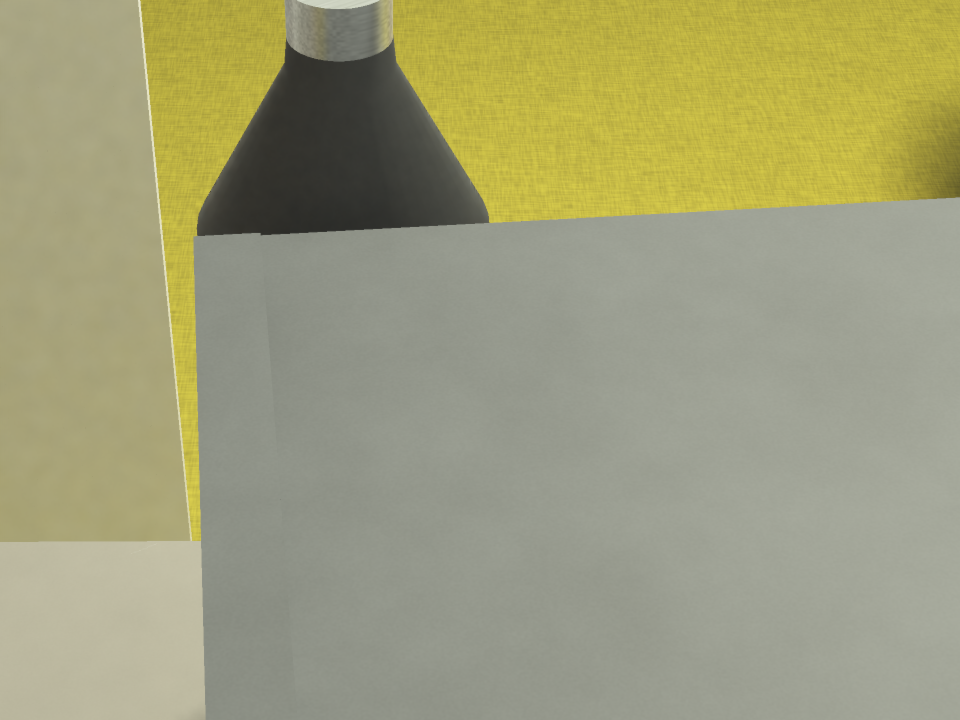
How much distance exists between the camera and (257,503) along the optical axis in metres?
0.410

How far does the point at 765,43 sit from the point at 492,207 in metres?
0.664

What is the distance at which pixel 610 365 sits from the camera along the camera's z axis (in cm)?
45.3

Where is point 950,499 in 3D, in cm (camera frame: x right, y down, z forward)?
(10.7, 3.2, 41.8)

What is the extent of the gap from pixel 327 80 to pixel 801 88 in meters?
2.431

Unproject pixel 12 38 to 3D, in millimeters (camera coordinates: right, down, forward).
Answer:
(-355, -244, 1398)

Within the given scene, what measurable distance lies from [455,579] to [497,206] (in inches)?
86.31

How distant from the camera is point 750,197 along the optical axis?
260.6cm

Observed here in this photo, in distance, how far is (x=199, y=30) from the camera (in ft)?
9.669

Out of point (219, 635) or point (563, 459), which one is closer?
point (219, 635)

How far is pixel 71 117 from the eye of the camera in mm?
1444

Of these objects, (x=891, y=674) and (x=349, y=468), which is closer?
(x=891, y=674)

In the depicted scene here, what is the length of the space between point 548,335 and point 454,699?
0.401 ft

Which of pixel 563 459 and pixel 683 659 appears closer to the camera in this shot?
pixel 683 659

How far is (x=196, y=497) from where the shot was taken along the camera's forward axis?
2.085 m

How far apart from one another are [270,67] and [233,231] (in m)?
2.381

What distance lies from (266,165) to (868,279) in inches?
6.70

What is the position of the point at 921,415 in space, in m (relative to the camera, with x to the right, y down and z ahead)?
(0.106, 0.013, 0.441)

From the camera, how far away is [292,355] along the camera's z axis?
1.486 ft

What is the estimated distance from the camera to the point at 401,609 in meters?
0.386

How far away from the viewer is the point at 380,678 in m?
0.371
